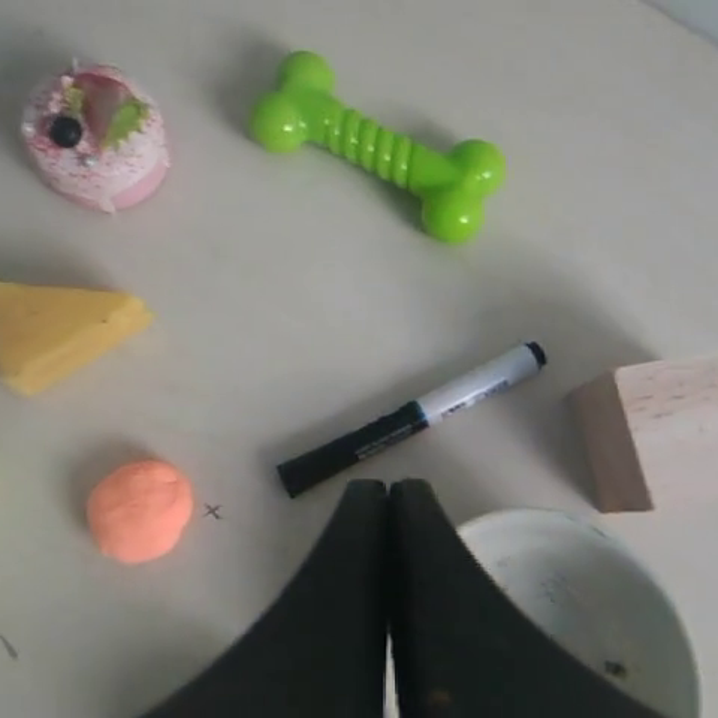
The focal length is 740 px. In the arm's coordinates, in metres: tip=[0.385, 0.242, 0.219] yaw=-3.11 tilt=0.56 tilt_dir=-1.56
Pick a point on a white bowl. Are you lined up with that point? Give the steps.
White bowl: at (573, 579)
Going straight down, the gripper lands at: (366, 498)
Error right in the picture ≈ 0.092 m
Error up in the picture ≈ -0.034 m
Picture right, in the arm's axes = (cos(yaw), sin(yaw)) = (cos(-3.11), sin(-3.11)) = (-1.000, -0.032)
Picture up, in the arm's axes = (-sin(yaw), cos(yaw)) = (0.032, -1.000)
Move = error right · picture right + error up · picture up = 0.092 · (-1.000, -0.032) + (-0.034) · (0.032, -1.000) = (-0.093, 0.031) m
Goal = tip + move = (0.385, 0.242) + (-0.093, 0.031) = (0.292, 0.273) m
Distance to move = √((-0.093)² + 0.031²) = 0.098 m
Lined up (within 0.02 m)? 0.098 ≥ 0.02, so no
